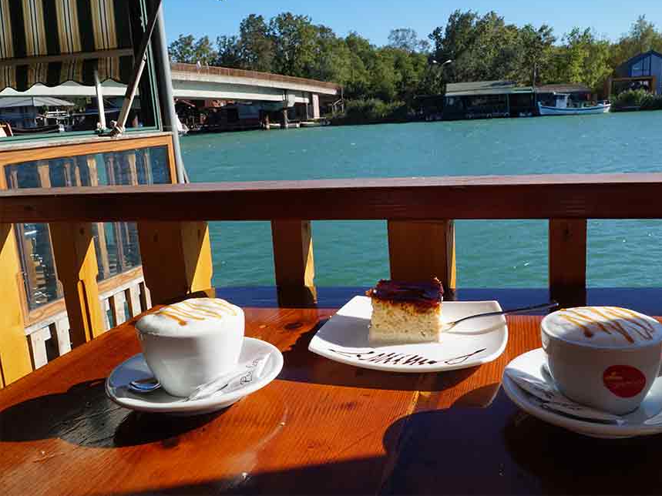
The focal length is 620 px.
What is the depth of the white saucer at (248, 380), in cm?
78.6
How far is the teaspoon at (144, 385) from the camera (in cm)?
79.7
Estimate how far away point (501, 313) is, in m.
1.01
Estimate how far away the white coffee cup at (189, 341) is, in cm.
77.1
